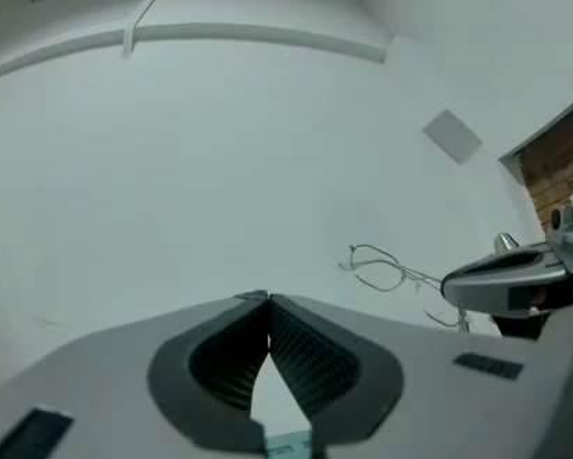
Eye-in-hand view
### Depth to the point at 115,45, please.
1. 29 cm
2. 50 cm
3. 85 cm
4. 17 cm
2. 50 cm

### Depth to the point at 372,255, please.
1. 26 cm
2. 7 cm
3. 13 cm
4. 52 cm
4. 52 cm

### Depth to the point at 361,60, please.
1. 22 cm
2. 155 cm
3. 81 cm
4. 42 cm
3. 81 cm

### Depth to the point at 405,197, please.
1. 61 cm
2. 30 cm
1. 61 cm

